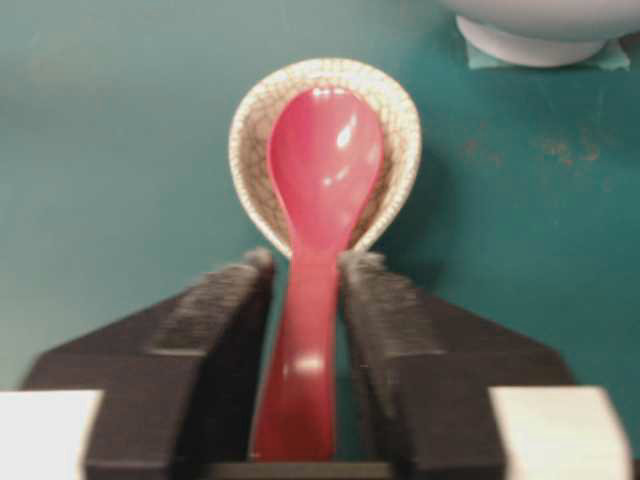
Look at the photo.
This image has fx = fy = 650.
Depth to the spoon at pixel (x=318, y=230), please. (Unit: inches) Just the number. 7.8
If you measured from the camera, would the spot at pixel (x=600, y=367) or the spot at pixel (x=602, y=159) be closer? spot at pixel (x=600, y=367)
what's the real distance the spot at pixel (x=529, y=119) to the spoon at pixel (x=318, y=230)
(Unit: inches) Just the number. 4.2
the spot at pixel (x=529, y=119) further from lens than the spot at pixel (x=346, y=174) Yes
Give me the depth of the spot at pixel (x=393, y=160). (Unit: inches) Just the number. 8.5
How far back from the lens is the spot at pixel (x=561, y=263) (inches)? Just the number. 8.2
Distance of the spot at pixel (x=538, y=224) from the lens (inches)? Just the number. 8.6
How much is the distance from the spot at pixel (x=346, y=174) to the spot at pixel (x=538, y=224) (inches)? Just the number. 2.6
